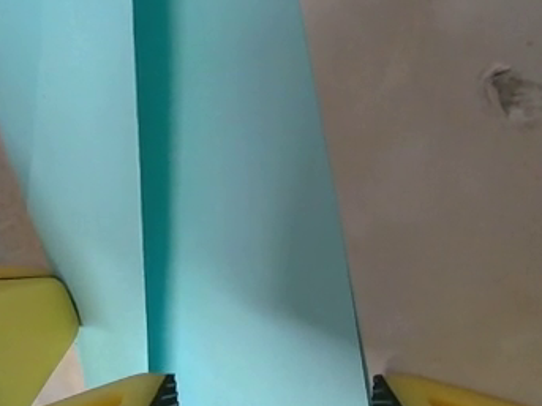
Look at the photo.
The camera sees pixel (403, 343) at a depth of 8.8 cm.
Along the depth axis, pixel (16, 5) lies beyond pixel (375, 405) by 3.3 cm.
Weighing pixel (149, 131) against pixel (482, 90) for camera distance, the nearer is pixel (482, 90).
Pixel (315, 324) lies at roughly 9.9 cm from the camera.
Pixel (436, 231) is at a depth of 7.8 cm.
